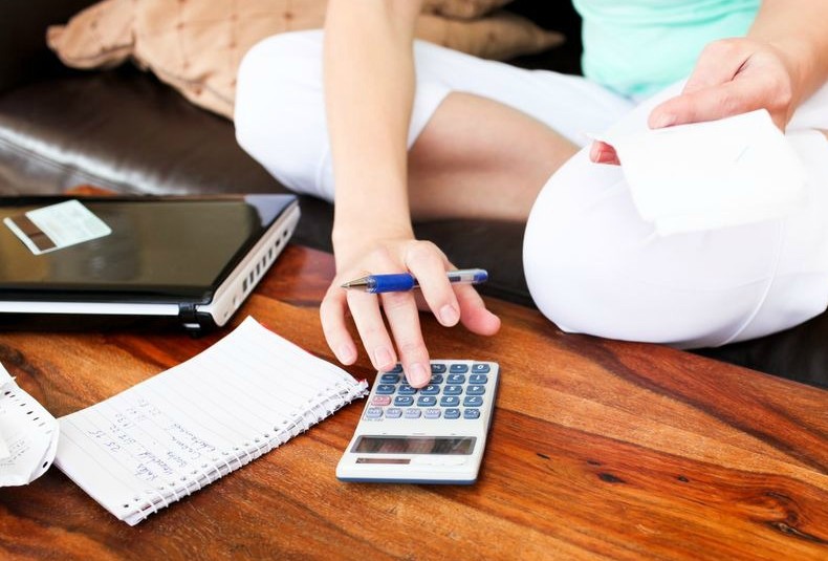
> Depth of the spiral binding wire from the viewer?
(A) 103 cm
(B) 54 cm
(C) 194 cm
A
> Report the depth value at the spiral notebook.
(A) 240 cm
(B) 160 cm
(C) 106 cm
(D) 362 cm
C
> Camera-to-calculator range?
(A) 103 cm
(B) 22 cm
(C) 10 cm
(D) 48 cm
A
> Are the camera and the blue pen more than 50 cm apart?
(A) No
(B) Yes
B
